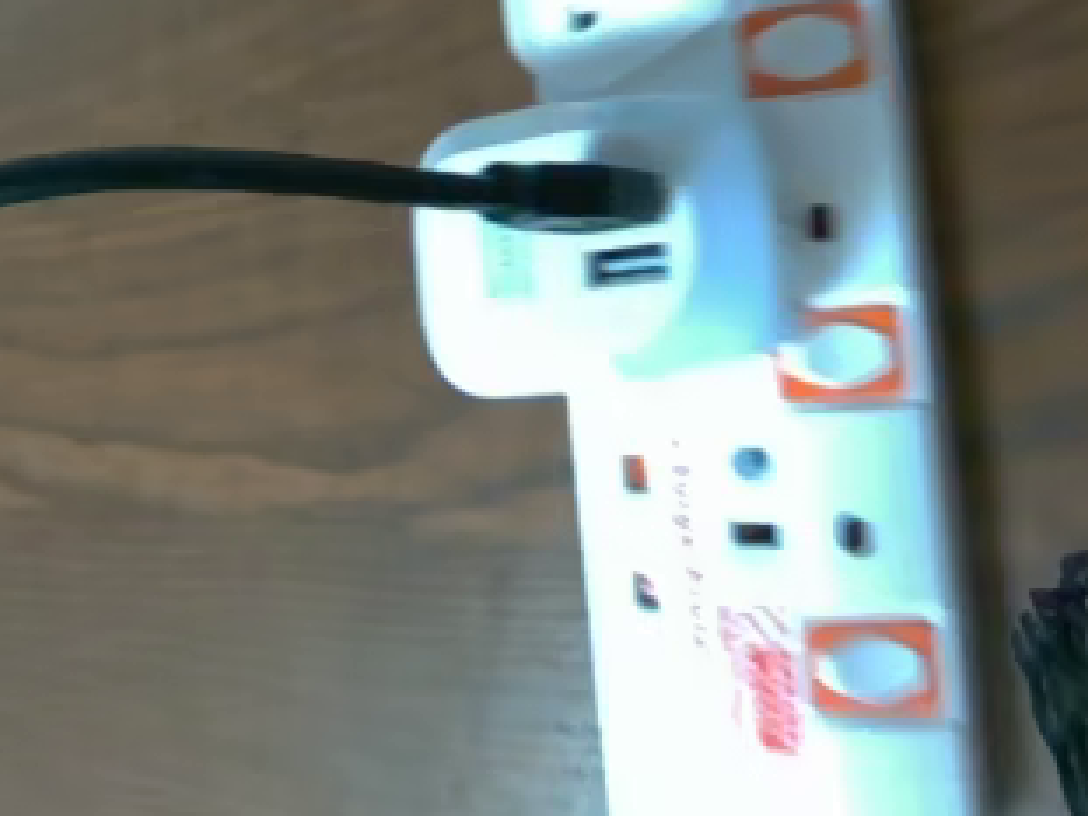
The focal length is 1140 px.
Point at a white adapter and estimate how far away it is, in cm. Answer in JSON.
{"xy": [725, 330], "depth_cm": 17.9}
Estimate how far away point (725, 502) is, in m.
0.21
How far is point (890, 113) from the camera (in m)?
0.20
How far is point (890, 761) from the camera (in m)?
0.19
